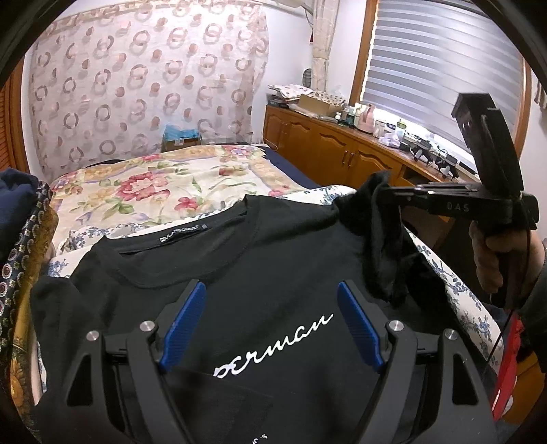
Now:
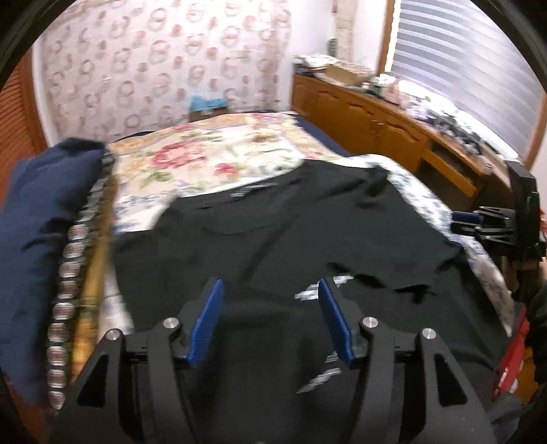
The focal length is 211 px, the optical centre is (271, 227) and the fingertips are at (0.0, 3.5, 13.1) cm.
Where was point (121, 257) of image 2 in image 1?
[40, 303]
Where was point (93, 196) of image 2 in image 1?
[24, 233]
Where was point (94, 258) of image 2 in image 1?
[21, 299]
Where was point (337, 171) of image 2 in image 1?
[287, 208]
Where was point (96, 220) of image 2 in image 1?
[21, 261]
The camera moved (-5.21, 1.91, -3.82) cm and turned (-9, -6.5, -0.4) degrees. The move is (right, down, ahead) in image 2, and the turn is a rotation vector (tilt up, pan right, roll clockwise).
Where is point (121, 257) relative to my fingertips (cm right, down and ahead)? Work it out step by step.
In image 1: (40, 303)
Lens distortion: too large to triangulate
Depth ≈ 15.7 cm
Right of the camera ≈ -13.8 cm
Down from the camera ≈ 2.7 cm
From the fingertips = (right, down, depth) − fingertips = (-13.8, 2.7, 15.7) − (0.0, 3.5, 13.1) = (-13.8, -0.8, 2.6) cm
If I closed now, would that point be between the fingertips? no
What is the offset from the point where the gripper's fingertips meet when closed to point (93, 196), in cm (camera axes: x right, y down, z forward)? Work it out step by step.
In image 1: (24, 233)
Lens distortion: too large to triangulate
Depth ≈ 16.5 cm
Right of the camera ≈ -19.3 cm
Down from the camera ≈ -3.4 cm
From the fingertips = (right, down, depth) − fingertips = (-19.3, -3.4, 16.5) − (0.0, 3.5, 13.1) = (-19.3, -6.9, 3.4) cm
If I closed now, would that point be between the fingertips? no
